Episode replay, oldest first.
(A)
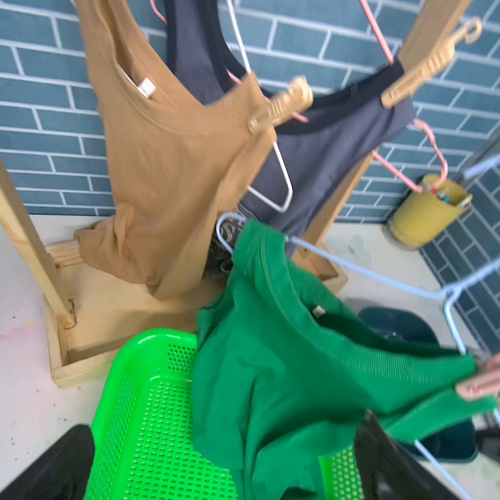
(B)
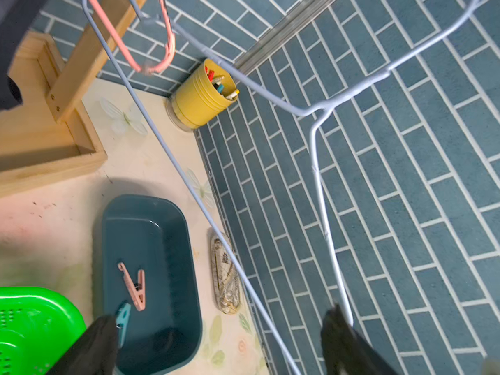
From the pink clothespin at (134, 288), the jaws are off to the right as seen in the photo.
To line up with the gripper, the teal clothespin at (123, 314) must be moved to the right in this image.
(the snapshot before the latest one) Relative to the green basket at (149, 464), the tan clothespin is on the right in the image.
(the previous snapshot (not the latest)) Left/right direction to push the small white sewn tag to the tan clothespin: right.
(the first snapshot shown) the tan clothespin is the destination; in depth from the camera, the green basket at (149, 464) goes closer
